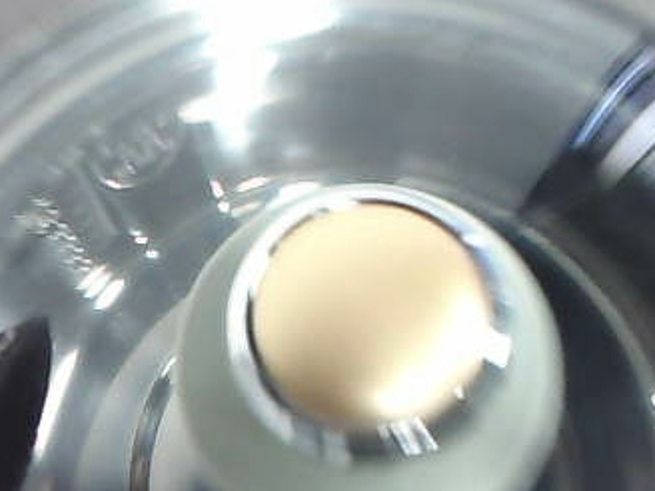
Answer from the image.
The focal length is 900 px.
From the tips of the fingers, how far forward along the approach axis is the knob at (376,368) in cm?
1 cm.
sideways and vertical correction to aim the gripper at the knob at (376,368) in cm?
Right 0 cm / down 1 cm.
